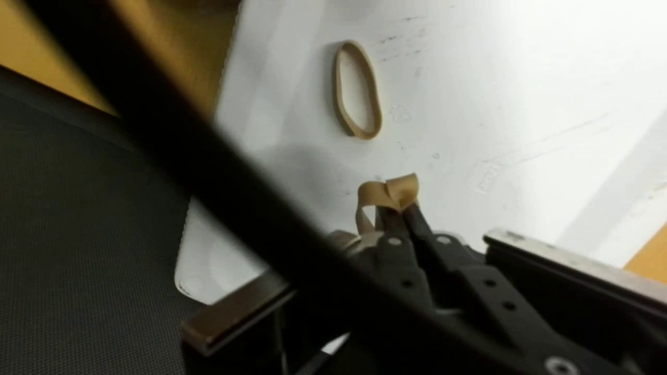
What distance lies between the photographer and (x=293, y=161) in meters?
0.239

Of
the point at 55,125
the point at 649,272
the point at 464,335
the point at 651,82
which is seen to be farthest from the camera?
the point at 55,125

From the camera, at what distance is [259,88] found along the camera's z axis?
221 millimetres

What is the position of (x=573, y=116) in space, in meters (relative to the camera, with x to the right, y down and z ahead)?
(0.128, -0.039, 0.205)

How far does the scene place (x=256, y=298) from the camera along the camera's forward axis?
0.098 metres

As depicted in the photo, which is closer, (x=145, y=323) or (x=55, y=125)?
(x=145, y=323)

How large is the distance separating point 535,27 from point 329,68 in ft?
0.348

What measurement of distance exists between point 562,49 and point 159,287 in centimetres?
32.1

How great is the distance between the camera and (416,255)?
0.127 m

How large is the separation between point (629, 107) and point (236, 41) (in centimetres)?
21.1

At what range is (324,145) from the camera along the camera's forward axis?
23.2 centimetres

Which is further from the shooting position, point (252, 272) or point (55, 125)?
point (55, 125)

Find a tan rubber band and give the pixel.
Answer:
(374,193)

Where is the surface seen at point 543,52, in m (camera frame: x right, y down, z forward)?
(0.106, -0.069, 0.195)

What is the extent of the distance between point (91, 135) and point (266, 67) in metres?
0.326

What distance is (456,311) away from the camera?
0.099 m

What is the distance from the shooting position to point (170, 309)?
29.8 centimetres

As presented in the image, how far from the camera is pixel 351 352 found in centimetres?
8.4
